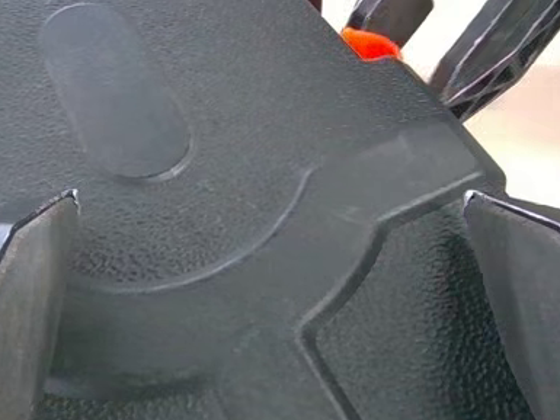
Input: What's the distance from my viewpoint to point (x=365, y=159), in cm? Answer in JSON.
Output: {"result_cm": 12.0}
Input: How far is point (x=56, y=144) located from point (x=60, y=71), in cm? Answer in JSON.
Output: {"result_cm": 2.0}
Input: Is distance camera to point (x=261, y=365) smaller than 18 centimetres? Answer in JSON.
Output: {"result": true}
